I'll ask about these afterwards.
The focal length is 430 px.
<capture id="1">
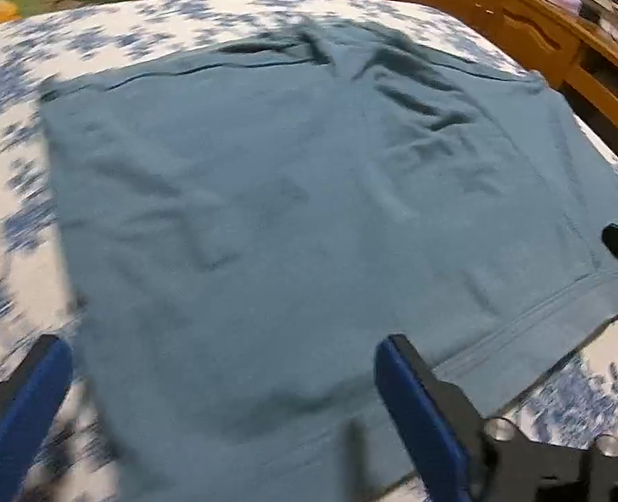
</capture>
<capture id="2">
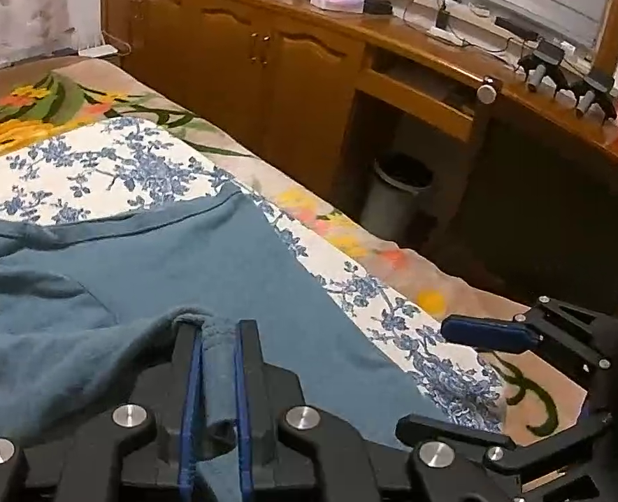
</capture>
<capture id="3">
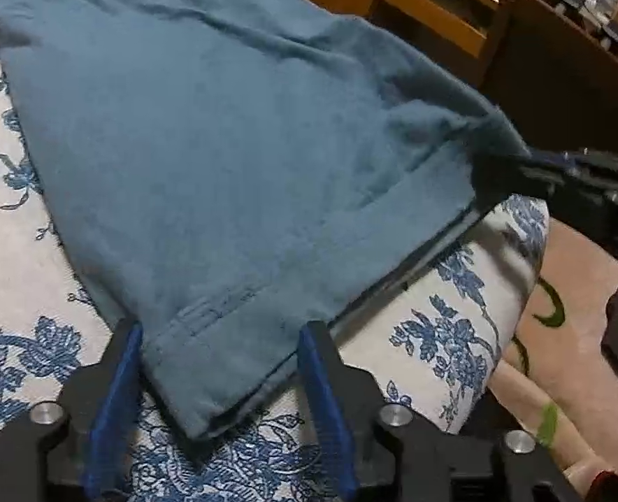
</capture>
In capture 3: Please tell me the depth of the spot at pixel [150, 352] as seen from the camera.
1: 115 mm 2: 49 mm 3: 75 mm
1
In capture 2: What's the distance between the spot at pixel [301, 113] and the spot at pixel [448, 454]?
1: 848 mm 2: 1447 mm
2
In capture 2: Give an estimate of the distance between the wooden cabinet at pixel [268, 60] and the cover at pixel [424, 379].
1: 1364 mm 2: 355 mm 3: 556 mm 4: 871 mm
1
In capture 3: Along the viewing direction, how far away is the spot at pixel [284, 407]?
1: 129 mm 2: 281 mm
1
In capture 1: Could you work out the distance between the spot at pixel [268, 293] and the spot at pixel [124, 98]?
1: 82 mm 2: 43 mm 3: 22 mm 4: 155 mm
4
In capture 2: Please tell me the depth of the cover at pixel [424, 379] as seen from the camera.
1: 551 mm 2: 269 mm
2
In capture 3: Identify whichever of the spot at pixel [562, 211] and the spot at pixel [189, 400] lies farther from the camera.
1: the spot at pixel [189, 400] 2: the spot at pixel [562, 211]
2
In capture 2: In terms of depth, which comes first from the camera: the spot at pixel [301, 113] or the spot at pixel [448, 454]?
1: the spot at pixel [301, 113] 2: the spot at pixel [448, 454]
2
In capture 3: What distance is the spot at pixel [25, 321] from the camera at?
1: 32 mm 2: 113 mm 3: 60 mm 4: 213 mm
2
